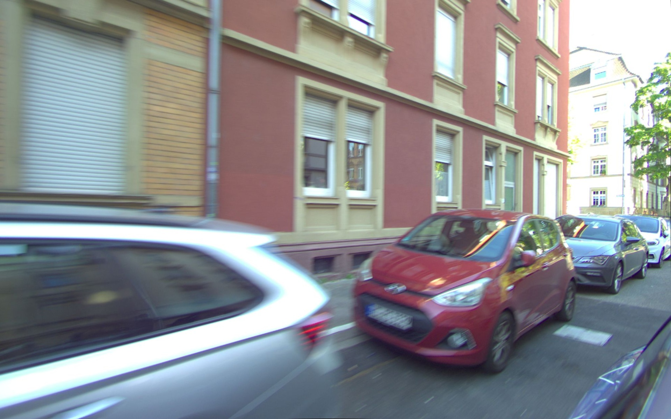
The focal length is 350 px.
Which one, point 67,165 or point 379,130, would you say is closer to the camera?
point 67,165

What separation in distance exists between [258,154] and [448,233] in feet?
10.9

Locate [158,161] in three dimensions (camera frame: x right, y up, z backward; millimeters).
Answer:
(-2412, 601, -4865)

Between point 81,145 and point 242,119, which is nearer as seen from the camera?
point 81,145

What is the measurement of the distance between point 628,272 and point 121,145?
9.69 metres

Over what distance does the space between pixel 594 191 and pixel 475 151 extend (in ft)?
113

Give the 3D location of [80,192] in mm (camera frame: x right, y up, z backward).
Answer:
(-3015, 147, -4178)

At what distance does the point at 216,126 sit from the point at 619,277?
25.5ft

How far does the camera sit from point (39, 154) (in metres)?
4.18

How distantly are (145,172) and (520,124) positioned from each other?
12563 millimetres

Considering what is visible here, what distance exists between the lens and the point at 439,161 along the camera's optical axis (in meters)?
9.93

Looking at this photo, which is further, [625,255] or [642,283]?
[642,283]

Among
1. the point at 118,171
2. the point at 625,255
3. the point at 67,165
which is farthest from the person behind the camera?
the point at 625,255

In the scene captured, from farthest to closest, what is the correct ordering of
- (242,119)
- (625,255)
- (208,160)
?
(625,255), (242,119), (208,160)

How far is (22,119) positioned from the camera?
3.98 metres

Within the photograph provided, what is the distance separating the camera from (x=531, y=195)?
1345 centimetres

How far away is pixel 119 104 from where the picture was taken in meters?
4.70

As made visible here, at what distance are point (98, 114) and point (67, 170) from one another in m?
0.80

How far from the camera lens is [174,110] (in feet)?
16.4

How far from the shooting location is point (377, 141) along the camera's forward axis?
7786 mm

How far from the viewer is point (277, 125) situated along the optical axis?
20.0 ft

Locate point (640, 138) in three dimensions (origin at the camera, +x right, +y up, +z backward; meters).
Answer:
(28.36, 5.89, -31.77)

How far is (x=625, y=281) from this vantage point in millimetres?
7682
